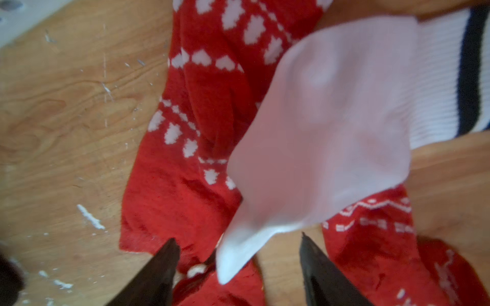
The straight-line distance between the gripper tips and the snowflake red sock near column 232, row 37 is 109 mm.
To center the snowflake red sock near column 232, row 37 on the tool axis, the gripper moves 5 mm left and 97 mm up.
